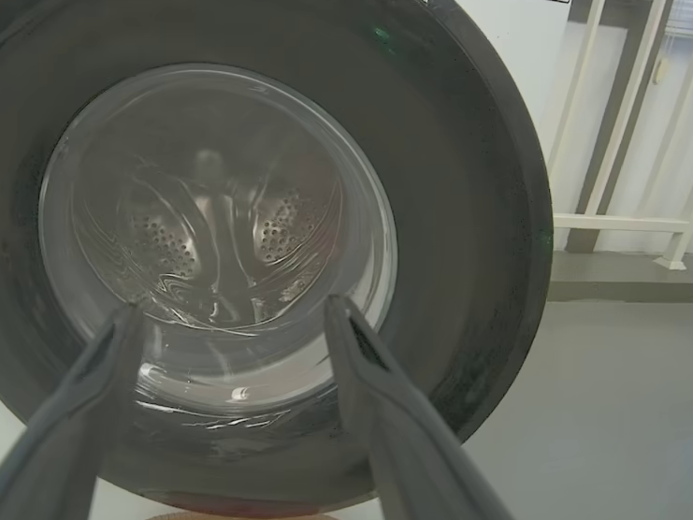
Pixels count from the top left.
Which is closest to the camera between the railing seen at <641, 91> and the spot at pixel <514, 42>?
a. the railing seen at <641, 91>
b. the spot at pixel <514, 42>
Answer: b. the spot at pixel <514, 42>
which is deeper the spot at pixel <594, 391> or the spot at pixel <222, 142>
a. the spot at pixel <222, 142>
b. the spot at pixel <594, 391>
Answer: b. the spot at pixel <594, 391>
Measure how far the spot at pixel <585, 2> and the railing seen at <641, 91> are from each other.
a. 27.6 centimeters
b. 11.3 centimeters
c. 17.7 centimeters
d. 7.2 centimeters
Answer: a. 27.6 centimeters
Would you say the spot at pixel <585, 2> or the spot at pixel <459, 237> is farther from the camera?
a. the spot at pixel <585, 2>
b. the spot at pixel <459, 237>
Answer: a. the spot at pixel <585, 2>
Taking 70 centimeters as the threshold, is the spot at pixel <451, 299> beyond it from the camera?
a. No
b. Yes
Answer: a. No
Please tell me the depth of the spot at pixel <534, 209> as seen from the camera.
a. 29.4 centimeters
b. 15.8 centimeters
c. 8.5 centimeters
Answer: a. 29.4 centimeters
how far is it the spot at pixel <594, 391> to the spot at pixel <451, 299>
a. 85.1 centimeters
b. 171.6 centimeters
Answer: a. 85.1 centimeters
